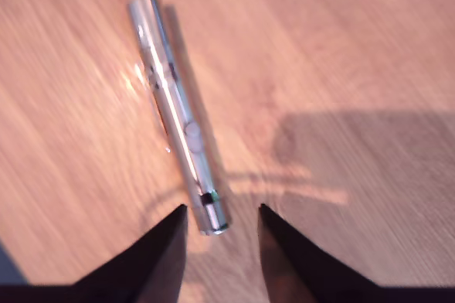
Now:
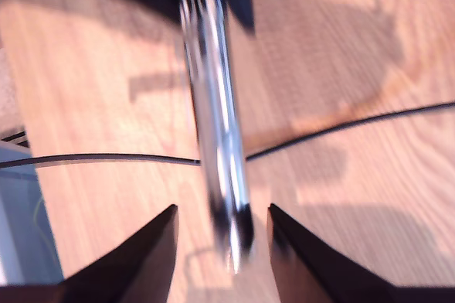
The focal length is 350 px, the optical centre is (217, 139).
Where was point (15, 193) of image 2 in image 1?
out of view
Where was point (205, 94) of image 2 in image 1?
moved
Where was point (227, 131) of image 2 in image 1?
moved
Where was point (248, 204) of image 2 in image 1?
moved
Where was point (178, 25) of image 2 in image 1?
moved
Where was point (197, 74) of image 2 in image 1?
moved
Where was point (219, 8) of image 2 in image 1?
moved
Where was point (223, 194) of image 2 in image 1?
moved
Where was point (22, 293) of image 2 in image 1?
on the gripper
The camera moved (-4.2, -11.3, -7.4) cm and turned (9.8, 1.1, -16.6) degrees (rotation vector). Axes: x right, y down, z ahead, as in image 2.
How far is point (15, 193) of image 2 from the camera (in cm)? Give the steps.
Match in image 1: out of view, so can't triangulate
Depth by eye ≈ 28.0 cm
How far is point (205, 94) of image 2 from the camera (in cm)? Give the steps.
Match in image 1: it moved, so can't triangulate
Depth by eye ≈ 11.7 cm
